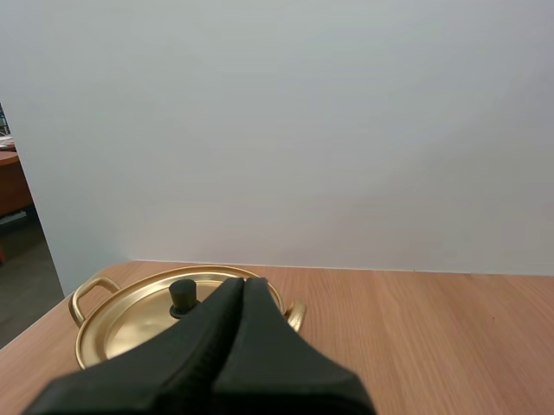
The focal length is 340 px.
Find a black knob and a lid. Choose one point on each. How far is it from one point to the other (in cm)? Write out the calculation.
Black knob: at (183, 289), depth ≈ 28.3 cm
Lid: at (135, 315), depth ≈ 30.0 cm
Difference in the image plane ≈ 5.6 cm
Depth difference = 30.0 − 28.3 = 1.7 cm
Straight-line distance = √(difference in the image plane² + depth difference²) = √(5.6² + 1.7²) = 5.9 cm
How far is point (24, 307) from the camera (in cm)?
163.0
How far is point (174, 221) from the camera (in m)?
0.52
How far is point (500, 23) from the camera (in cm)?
37.9
